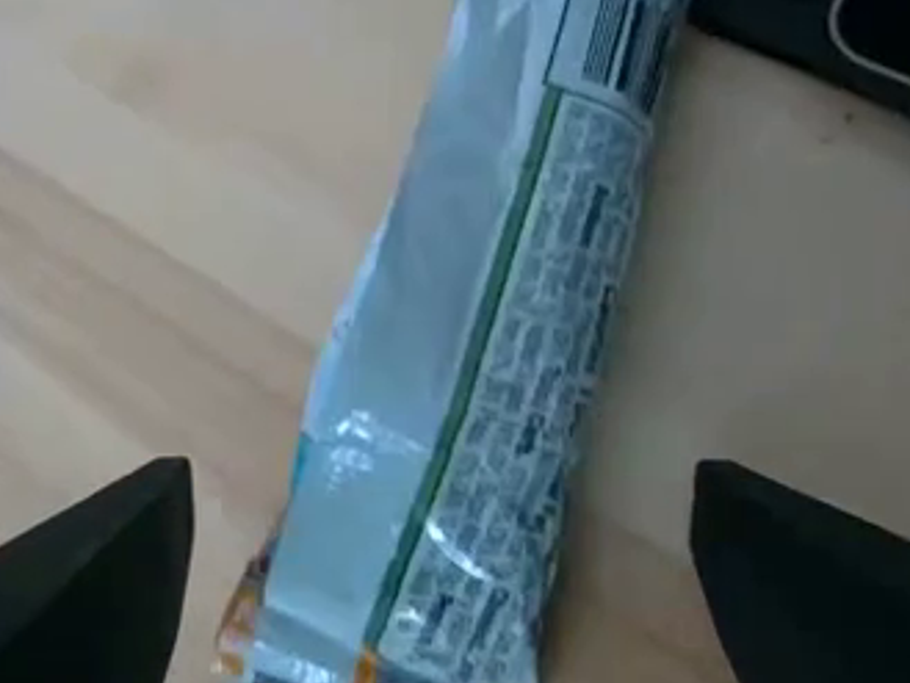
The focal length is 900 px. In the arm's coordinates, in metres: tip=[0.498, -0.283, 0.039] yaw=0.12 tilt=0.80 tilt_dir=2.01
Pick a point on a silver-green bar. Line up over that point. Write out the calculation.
Silver-green bar: pixel (510, 360)
Going straight down, the gripper lands at: (444, 498)
Error right in the picture ≈ 0.011 m
Error up in the picture ≈ 0.011 m
Picture right, in the arm's axes = (cos(yaw), sin(yaw)) = (cos(0.12), sin(0.12)) = (0.993, 0.120)
Picture up, in the arm's axes = (-sin(yaw), cos(yaw)) = (-0.120, 0.993)
Move = error right · picture right + error up · picture up = 0.011 · (0.993, 0.120) + 0.011 · (-0.120, 0.993) = (0.010, 0.012) m
Goal = tip + move = (0.498, -0.283) + (0.010, 0.012) = (0.508, -0.271) m
Distance to move = √(0.010² + 0.012²) = 0.016 m
Already lined up (within 0.02 m)? 0.016 < 0.02, so yes
